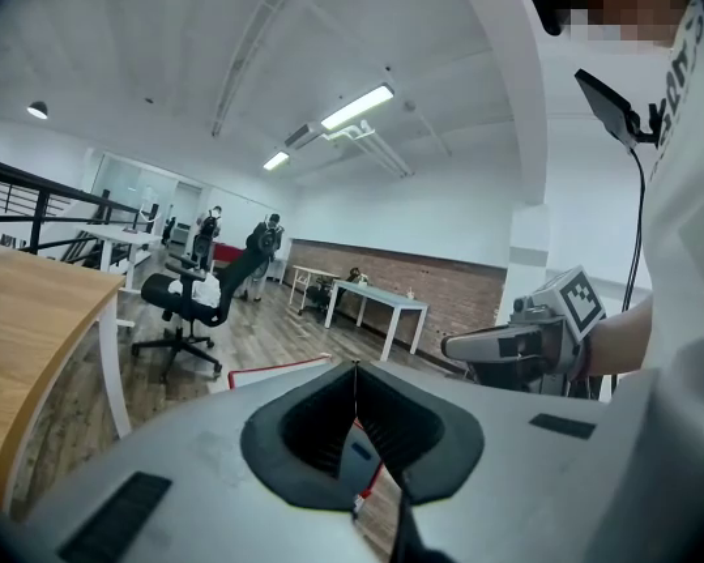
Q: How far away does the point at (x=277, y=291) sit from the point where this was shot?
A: Around 4.42 meters.
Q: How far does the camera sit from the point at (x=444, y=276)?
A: Around 2.58 meters.
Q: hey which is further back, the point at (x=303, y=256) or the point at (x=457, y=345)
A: The point at (x=303, y=256).
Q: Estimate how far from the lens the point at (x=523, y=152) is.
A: Around 1.03 meters.
